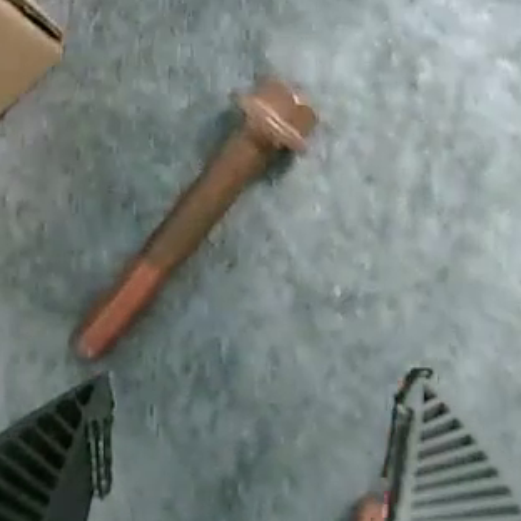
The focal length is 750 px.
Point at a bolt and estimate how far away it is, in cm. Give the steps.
Position in the image: (199, 212)
Edge pixels: (85, 316), (300, 92)
Apparent size = sqrt((300 - 85)^2 + (316 - 92)^2) = 310 px
Actual size: about 7.0 cm
Depth = focal length * actual size / apparent size = 750 * 7.0 / 310 = 16.9 cm
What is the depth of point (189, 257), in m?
0.17
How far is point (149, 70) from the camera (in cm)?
17.6
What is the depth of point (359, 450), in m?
0.16
